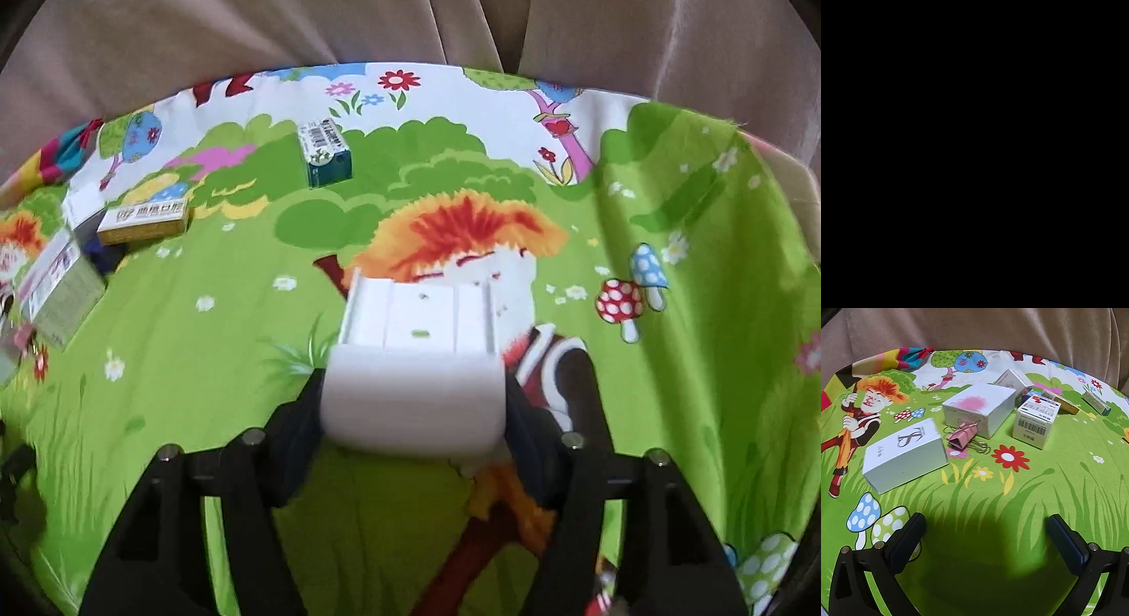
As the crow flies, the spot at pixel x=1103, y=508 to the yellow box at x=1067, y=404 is 17.8 centimeters.
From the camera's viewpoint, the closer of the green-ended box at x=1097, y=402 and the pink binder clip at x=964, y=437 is the pink binder clip.
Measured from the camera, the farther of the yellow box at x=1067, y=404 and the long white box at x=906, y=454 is the yellow box.
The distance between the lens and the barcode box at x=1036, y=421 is 13.8 centimeters.
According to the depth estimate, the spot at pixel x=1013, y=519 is 11.0 centimeters from the camera.
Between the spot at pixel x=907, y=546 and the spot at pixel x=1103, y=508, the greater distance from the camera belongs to the spot at pixel x=1103, y=508.
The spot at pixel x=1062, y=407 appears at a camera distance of 19.9 centimeters.
